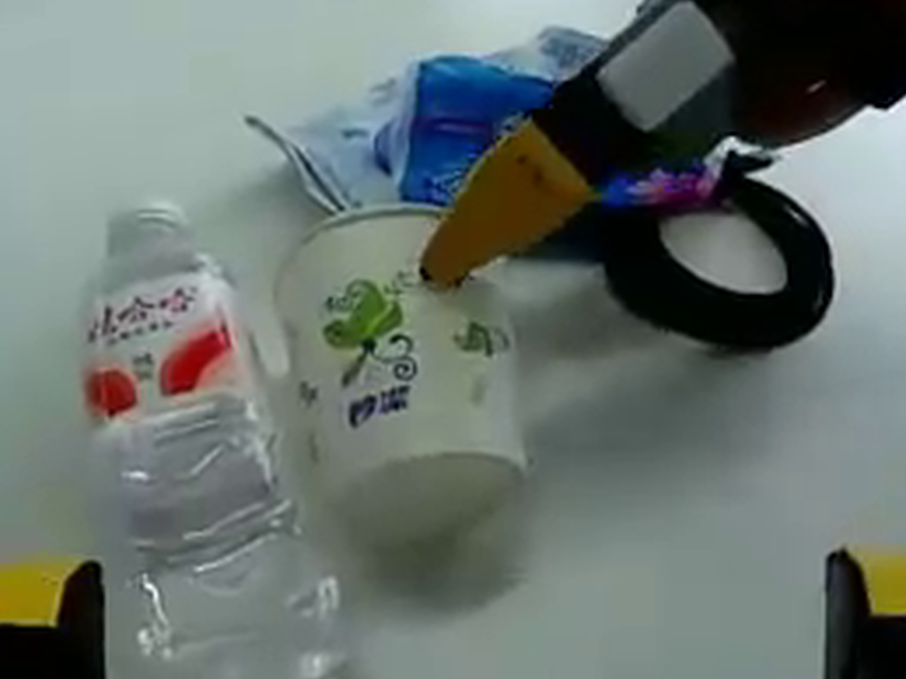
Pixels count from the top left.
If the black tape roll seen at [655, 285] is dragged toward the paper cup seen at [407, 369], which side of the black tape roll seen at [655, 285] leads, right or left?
Left

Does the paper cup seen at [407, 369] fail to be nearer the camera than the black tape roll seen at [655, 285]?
No

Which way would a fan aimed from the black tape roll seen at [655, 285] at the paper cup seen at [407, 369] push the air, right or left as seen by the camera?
Left

